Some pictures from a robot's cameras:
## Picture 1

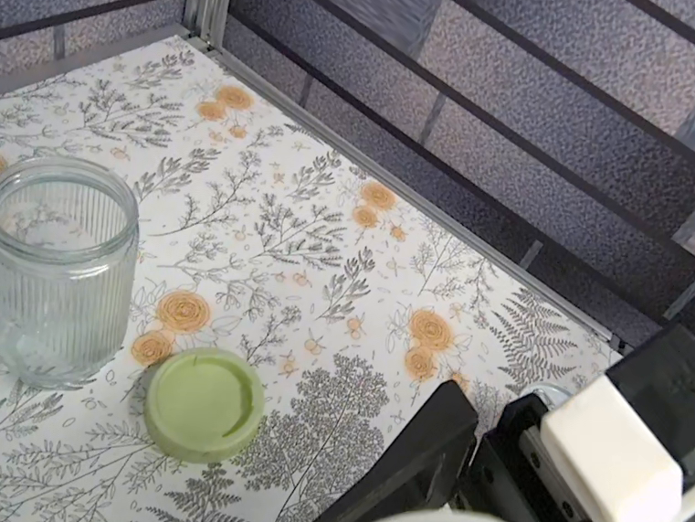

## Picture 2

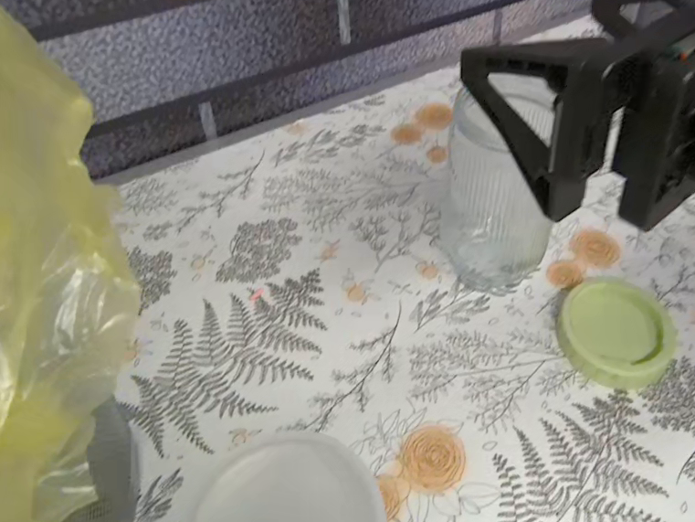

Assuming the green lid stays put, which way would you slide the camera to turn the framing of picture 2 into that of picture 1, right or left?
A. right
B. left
A. right
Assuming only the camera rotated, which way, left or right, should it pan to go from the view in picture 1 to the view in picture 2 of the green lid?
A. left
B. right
A. left
